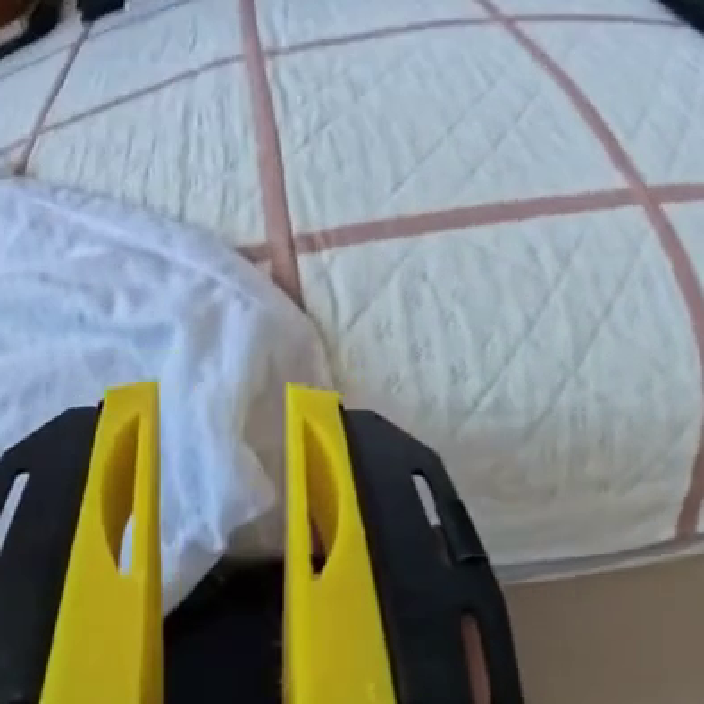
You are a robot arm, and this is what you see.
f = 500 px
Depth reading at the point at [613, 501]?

The point at [613, 501] appears at a camera distance of 21.7 centimeters.

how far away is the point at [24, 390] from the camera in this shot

In this image, the depth of the point at [24, 390] is roughly 21.6 centimeters.

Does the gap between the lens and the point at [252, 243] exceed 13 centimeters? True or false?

True

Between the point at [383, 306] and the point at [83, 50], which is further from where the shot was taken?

Ranking the point at [83, 50] and the point at [383, 306] by depth, the farther comes out as the point at [83, 50].

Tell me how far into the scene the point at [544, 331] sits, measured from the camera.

The estimated depth of the point at [544, 331] from the camera is 21.6 centimeters.

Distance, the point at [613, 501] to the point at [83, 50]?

The real-world distance between the point at [613, 501] and the point at [83, 50] is approximately 57.8 centimeters.

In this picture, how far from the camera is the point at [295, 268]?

Relative to the camera, the point at [295, 268] sits at a depth of 23.3 centimeters.

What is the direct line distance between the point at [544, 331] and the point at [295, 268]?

The straight-line distance between the point at [544, 331] and the point at [295, 268] is 11.3 centimeters.

